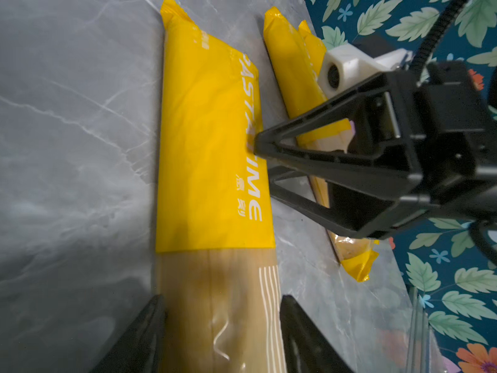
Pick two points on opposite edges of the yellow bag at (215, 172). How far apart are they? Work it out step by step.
Physical span: about 13.1 cm
Edges: (215, 38), (215, 248)
Span in the image = 248 - 38 = 210 px
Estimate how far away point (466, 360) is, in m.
0.409
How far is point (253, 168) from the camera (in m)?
0.136
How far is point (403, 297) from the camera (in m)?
0.375
